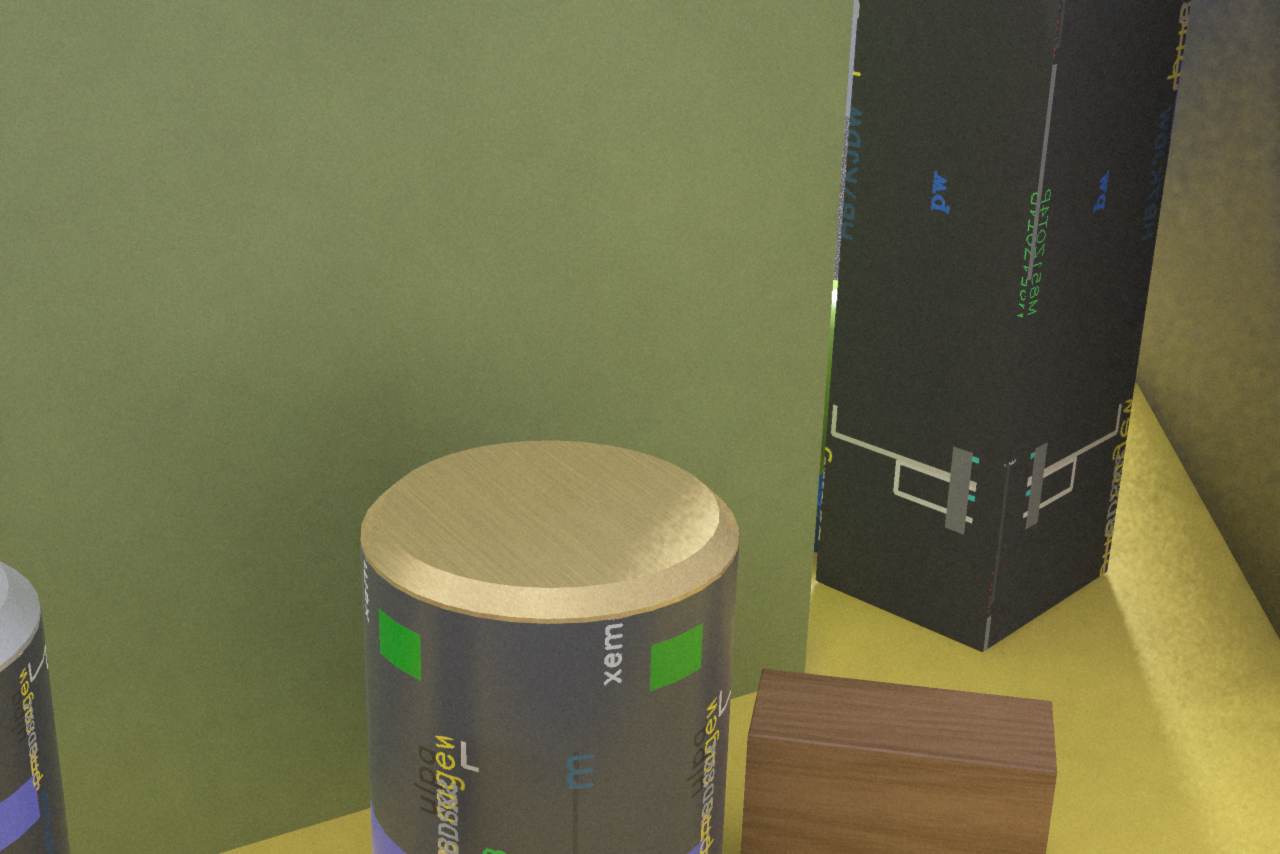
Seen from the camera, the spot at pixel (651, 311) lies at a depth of 429 mm.
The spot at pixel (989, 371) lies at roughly 488 mm from the camera.
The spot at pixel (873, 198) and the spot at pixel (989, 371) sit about 59 mm from each other.
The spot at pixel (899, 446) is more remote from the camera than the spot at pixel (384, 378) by 119 mm.
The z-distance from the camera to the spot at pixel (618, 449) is 373 mm.
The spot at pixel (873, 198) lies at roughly 499 mm from the camera.
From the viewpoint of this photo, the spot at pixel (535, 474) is 360 mm away.
